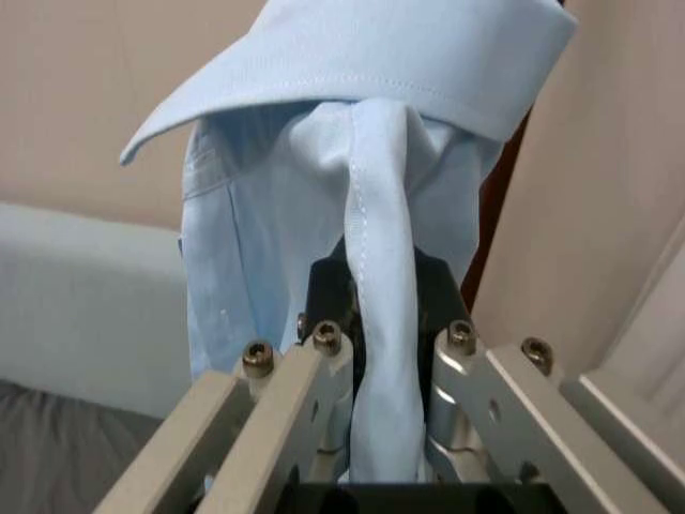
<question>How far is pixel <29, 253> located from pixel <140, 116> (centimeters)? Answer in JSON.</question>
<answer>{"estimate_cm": 36.5}</answer>
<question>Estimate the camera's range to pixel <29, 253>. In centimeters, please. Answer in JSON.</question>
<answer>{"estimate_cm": 76.4}</answer>
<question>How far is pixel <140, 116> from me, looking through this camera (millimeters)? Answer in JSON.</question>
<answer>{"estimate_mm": 680}</answer>
